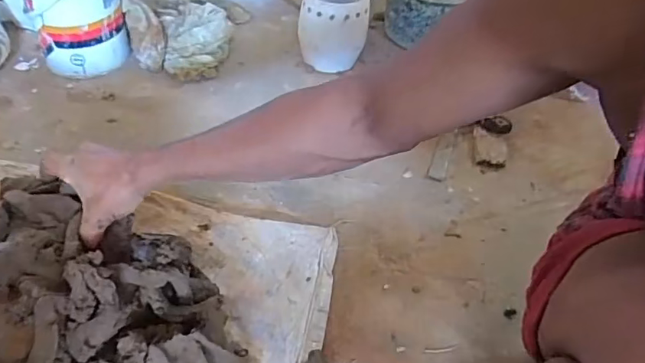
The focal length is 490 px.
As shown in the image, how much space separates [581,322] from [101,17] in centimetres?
89.9

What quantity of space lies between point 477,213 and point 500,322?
0.180 meters

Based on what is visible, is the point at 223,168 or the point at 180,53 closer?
the point at 223,168

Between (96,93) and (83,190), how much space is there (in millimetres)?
475

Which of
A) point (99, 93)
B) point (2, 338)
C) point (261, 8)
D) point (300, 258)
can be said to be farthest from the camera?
point (261, 8)

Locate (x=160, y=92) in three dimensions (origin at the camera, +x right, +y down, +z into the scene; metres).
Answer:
(-0.311, -0.170, 0.920)

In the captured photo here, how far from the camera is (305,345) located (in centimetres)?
59.5

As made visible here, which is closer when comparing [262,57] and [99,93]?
[99,93]

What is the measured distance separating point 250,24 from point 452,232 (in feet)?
2.148

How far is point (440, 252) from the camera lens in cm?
71.8

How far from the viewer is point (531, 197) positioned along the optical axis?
79.5 centimetres

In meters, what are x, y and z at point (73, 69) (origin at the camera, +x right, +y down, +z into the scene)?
(-0.483, -0.217, 0.917)

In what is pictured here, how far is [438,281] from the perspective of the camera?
26.94 inches

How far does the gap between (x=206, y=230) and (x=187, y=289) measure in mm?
198

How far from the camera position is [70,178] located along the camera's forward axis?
50.4cm

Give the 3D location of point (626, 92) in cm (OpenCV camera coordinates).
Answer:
(13.0, -3.8, 22.6)

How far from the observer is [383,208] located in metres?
0.760

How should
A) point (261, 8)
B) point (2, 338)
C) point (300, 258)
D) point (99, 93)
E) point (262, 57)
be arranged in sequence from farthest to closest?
point (261, 8), point (262, 57), point (99, 93), point (300, 258), point (2, 338)

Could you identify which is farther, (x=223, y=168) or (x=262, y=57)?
(x=262, y=57)

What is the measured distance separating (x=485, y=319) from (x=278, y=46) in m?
0.680

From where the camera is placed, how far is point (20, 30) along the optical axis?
1059 mm

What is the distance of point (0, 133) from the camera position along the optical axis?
802mm

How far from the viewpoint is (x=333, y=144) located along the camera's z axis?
437 millimetres
